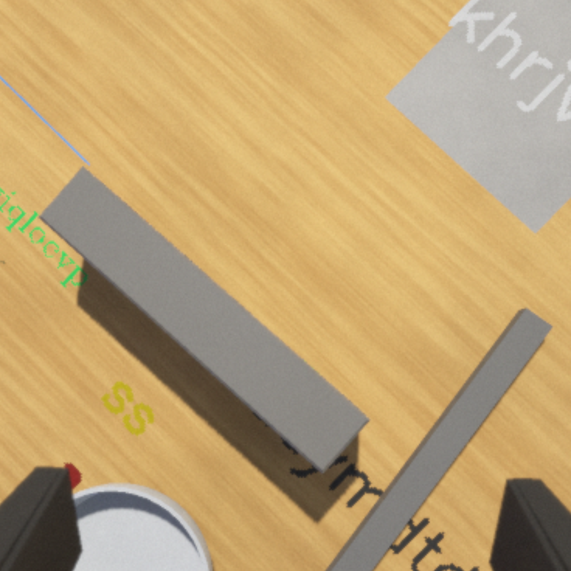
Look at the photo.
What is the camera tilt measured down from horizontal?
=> 82 deg
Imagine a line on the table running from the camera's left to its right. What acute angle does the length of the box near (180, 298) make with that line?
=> 41 deg
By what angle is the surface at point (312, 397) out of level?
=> 0 deg
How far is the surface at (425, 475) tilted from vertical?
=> 90 deg
